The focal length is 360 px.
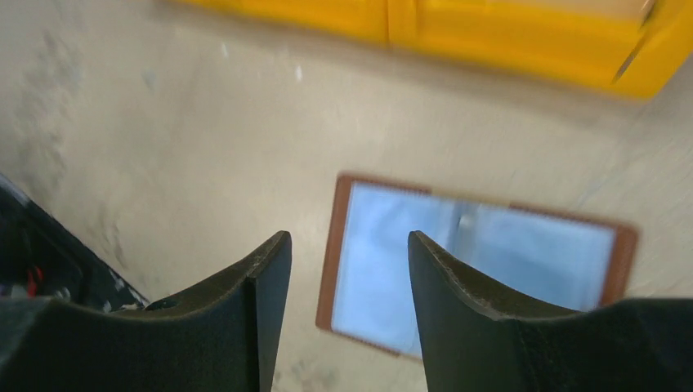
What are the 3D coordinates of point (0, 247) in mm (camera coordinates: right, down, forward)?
(-339, 43, 338)

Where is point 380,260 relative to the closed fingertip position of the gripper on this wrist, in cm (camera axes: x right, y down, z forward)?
(1.8, 2.0, 6.9)

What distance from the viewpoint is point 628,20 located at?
0.523 ft

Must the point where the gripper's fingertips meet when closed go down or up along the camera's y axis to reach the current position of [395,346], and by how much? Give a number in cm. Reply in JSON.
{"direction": "down", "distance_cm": 7.5}

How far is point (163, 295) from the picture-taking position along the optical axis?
30.6cm

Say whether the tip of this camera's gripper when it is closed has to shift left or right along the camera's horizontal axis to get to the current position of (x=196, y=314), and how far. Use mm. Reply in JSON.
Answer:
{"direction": "left", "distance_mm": 27}

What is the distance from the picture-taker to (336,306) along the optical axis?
237 millimetres

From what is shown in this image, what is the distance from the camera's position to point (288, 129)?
24.7 cm

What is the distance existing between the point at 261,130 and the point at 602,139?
20.7 cm

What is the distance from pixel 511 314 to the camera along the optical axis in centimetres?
6.3

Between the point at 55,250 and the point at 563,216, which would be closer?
the point at 563,216

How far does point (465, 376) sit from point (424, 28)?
0.15 metres

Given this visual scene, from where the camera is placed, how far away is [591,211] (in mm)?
177

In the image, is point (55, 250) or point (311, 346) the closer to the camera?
point (311, 346)

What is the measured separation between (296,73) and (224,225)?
126 millimetres

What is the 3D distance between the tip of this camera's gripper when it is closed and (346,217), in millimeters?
81

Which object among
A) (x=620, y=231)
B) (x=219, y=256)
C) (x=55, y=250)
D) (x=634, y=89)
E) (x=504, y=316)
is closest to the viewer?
(x=504, y=316)

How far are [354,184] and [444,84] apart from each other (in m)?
0.08

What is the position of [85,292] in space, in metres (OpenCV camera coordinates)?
(-0.261, 0.088, 0.341)

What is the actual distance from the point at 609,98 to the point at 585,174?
3.8cm

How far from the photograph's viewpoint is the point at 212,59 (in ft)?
0.89

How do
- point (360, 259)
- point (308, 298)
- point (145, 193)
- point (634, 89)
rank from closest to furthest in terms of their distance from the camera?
point (634, 89) → point (360, 259) → point (308, 298) → point (145, 193)

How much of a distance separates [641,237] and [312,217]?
0.18m

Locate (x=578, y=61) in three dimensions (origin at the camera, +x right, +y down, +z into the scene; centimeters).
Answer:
(9.4, -5.9, 14.7)

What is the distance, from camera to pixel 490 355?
0.202 feet

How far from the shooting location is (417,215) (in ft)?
0.69
